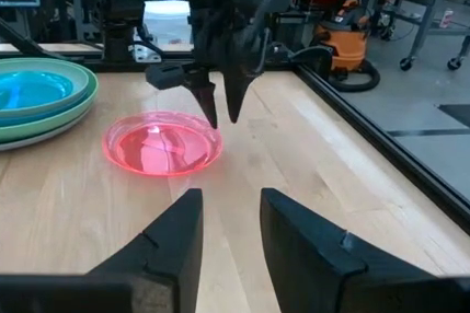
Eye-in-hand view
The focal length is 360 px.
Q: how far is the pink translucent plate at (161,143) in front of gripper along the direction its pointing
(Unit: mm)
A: 353 mm in the pointing direction.
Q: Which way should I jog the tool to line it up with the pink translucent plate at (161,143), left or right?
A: Left, that's it.
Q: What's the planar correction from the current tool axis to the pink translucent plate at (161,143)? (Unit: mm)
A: Move 56 mm left and 115 mm down.
